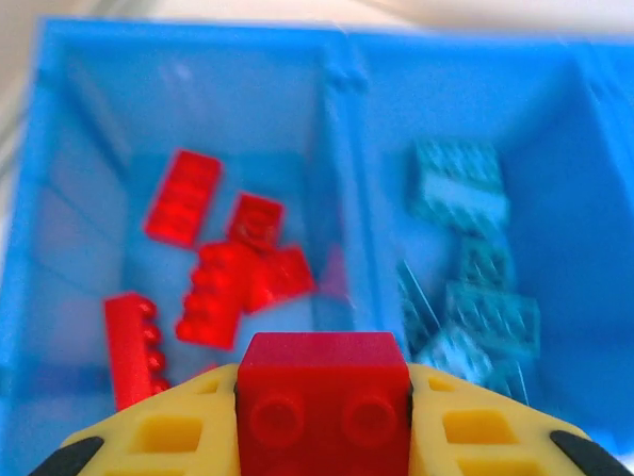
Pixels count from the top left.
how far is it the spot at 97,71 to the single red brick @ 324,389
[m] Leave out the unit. 0.221
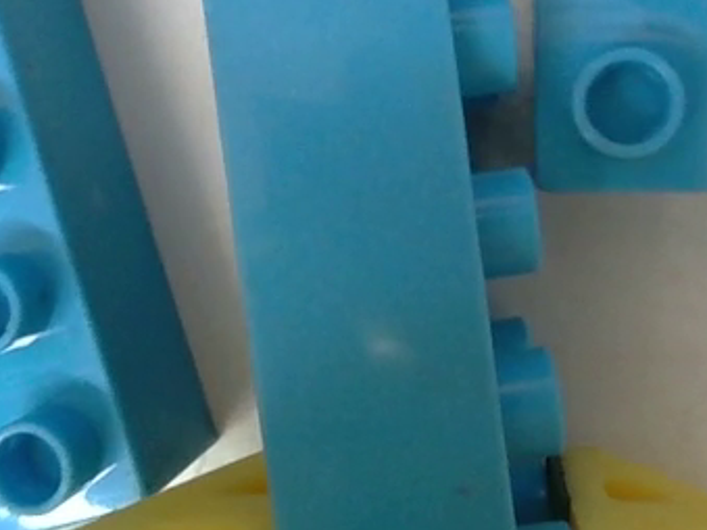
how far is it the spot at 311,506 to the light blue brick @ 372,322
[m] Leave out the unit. 0.015
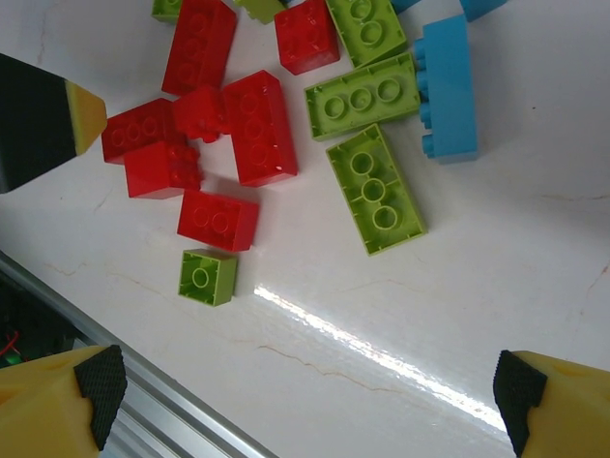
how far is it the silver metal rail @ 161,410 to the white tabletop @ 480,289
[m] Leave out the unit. 0.254
